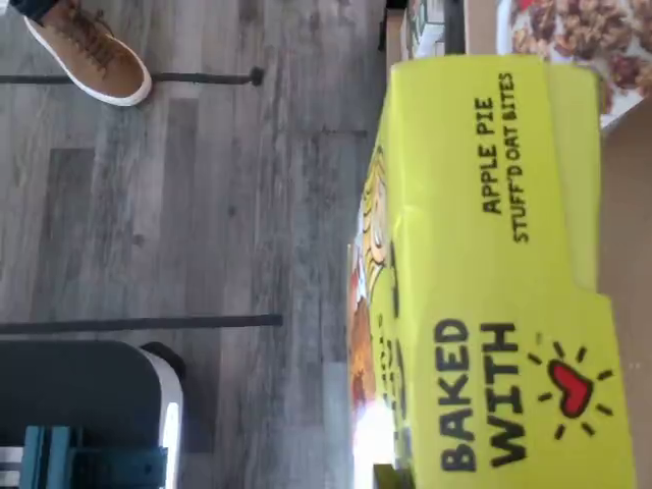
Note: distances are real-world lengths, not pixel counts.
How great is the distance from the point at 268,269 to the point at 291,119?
29.2 centimetres

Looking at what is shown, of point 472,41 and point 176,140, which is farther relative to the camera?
point 176,140

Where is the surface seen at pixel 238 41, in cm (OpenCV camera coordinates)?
(-18.6, -41.6, 119.7)

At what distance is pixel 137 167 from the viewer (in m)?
1.124

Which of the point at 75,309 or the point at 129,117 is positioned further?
the point at 129,117

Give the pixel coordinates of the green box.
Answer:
(490, 276)

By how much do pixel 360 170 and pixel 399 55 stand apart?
21.8 cm

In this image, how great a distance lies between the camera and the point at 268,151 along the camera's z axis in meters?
1.131

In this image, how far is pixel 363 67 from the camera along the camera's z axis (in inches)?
46.45

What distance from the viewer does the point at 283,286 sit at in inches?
41.74

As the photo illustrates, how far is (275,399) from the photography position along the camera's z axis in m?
1.007

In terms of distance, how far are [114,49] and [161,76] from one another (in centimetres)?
9.6

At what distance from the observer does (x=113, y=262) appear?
1.074 metres

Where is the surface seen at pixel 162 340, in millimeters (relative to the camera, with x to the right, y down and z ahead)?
(-290, 143, 1035)

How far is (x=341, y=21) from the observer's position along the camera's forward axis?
1.208 meters

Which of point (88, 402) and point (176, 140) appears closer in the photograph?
point (88, 402)

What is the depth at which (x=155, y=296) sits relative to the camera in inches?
41.61

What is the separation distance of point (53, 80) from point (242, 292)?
0.558 meters
